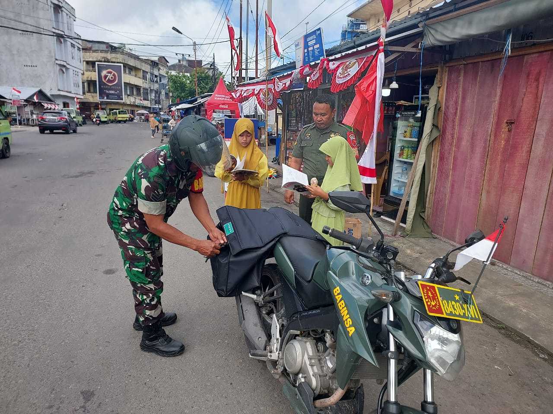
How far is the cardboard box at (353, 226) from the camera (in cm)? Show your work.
Edges: (354, 217), (354, 237)
Physical size ≈ 20.4 cm
Size in the image = 237 - 217 = 20 px
Focal length ≈ 360 px
Distance = focal length * physical size / size in the image = 360 * 20.4 / 20 = 367.2 cm
